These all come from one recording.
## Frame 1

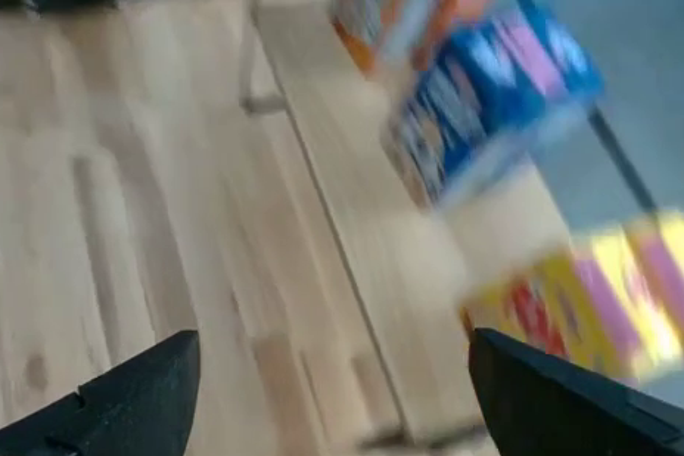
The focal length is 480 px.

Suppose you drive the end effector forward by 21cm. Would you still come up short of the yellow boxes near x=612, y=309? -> no
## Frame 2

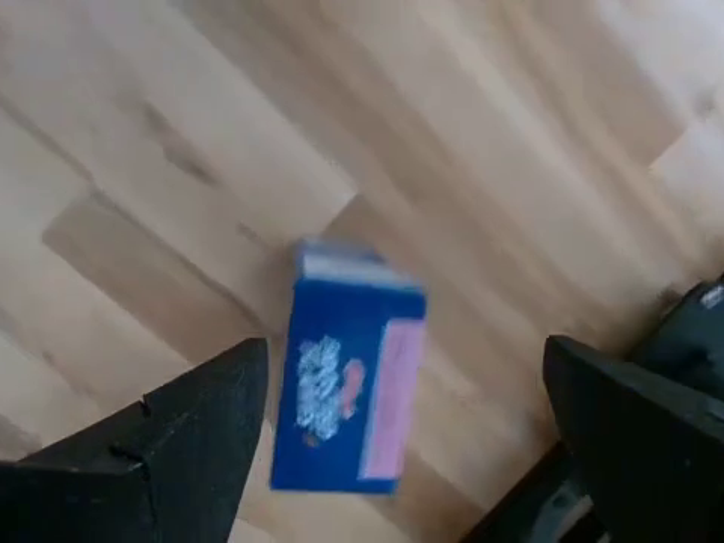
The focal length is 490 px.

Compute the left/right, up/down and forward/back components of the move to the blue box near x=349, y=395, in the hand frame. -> 1.6cm left, 3.6cm down and 3.6cm forward
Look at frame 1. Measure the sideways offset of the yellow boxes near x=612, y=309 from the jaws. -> 14.7cm right
